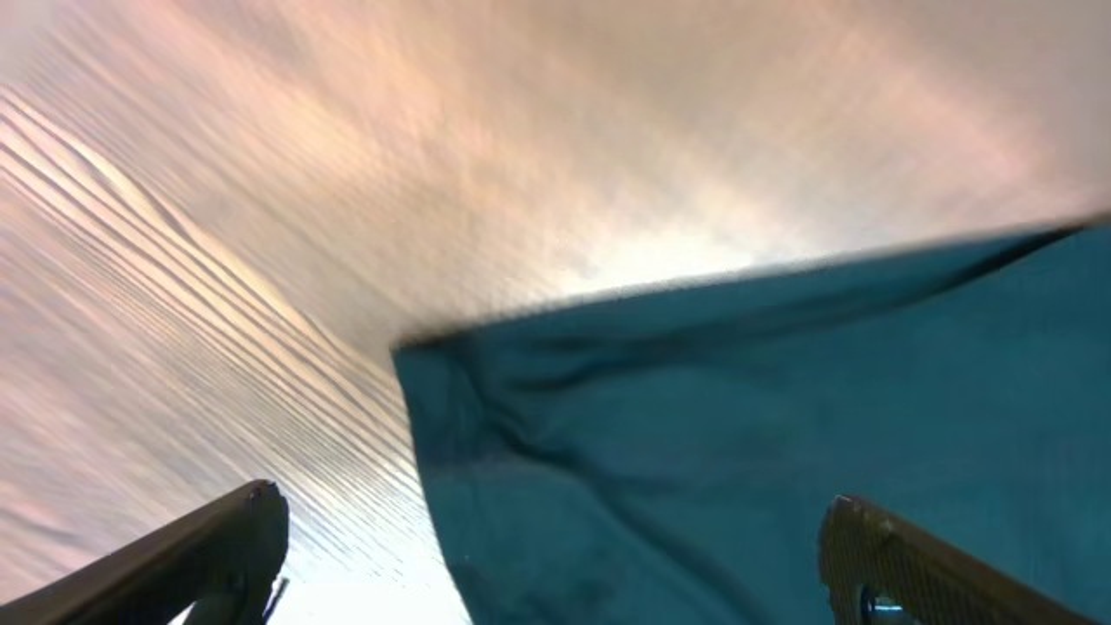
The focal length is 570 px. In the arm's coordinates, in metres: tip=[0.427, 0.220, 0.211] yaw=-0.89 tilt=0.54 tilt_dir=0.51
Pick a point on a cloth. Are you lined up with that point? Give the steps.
Cloth: at (650, 427)
Where the gripper would land: (514, 404)
Offset right in the image ≈ 0.078 m
Offset up in the image ≈ -0.014 m
Image right, in the arm's axes = (cos(yaw), sin(yaw)) = (cos(-0.89), sin(-0.89)) = (0.629, -0.777)
Image up, in the arm's axes = (-sin(yaw), cos(yaw)) = (0.777, 0.629)
Move = offset right × image right + offset up × image up = 0.078 × (0.629, -0.777) + (-0.014) × (0.777, 0.629) = (0.038, -0.069) m
Goal = tip + move = (0.427, 0.220) + (0.038, -0.069) = (0.465, 0.151) m
Length of the move = √(0.038² + (-0.069)²) = 0.079 m
Lined up (within 0.02 m)? 0.079 ≥ 0.02, so no
